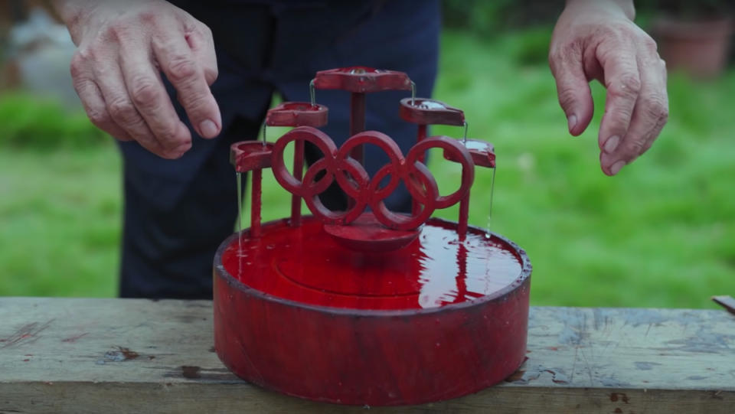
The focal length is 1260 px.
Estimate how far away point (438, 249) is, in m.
0.966
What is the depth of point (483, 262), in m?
0.940
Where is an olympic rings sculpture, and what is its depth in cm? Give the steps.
Position in the image: (367, 184)
Opposite edges: (272, 169), (472, 183)
Span in pixels = √((472 - 272)² + (183 - 169)²) = 200 px
True span ≈ 14.4 cm
Distance from the camera = focal length · true span / span in pixels = 1260 · 14.4 / 200 = 90.7 cm
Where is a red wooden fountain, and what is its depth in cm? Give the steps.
Position in the image: (367, 266)
Opposite edges: (289, 103), (432, 399)
Span in pixels = √((432 - 289)² + (399 - 103)²) = 329 px
True span ≈ 23.3 cm
Distance from the camera = focal length · true span / span in pixels = 1260 · 23.3 / 329 = 89.2 cm
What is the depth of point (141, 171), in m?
1.205
